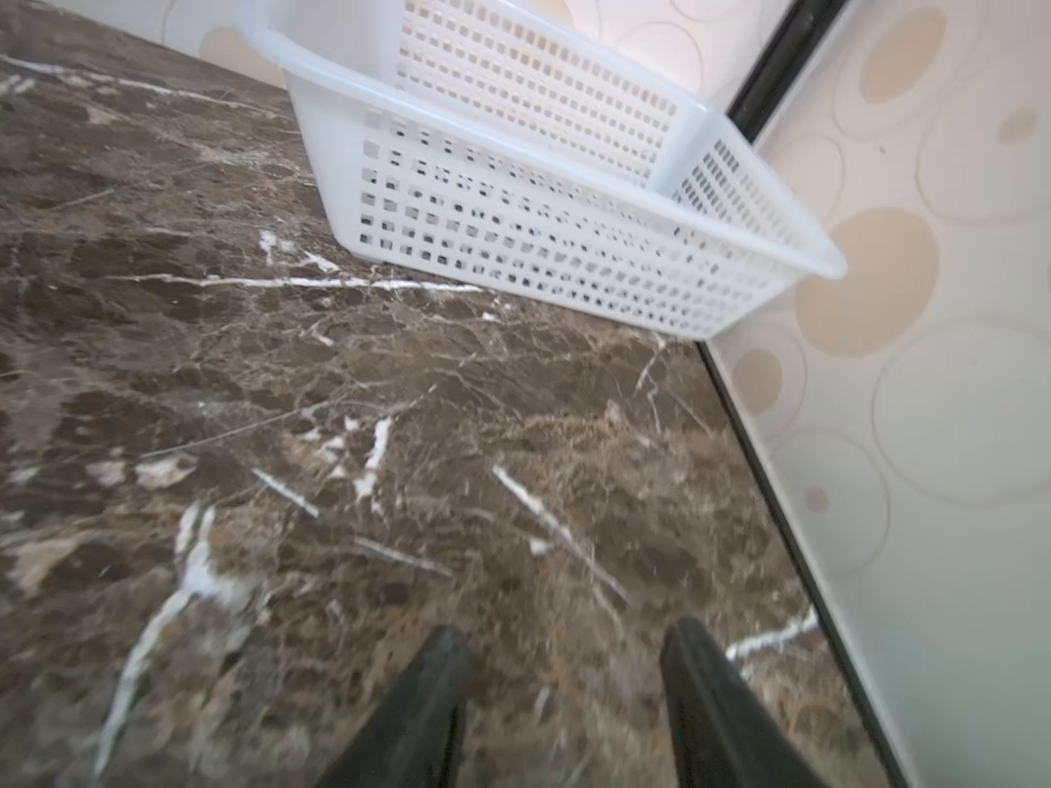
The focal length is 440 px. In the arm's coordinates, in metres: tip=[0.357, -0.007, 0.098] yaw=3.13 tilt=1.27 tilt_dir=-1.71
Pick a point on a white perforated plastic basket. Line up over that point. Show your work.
White perforated plastic basket: pixel (518, 225)
Spot straight below the gripper: (468, 722)
Offset right in the image ≈ -0.023 m, after correcting for the viewing angle (in raw pixels, the point is right of the landing spot)
Offset up in the image ≈ 0.199 m
Image right, in the arm's axes = (cos(yaw), sin(yaw)) = (cos(3.13), sin(3.13)) = (-1.000, 0.012)
Image up, in the arm's axes = (-sin(yaw), cos(yaw)) = (-0.012, -1.000)
Move = offset right · image right + offset up · image up = -0.023 · (-1.000, 0.012) + 0.199 · (-0.012, -1.000) = (0.021, -0.199) m
Goal = tip + move = (0.357, -0.007) + (0.021, -0.199) = (0.378, -0.206) m
Distance to move = √(0.021² + (-0.199)²) = 0.200 m
Lined up before moving (within 0.02 m)? 0.200 ≥ 0.02, so no
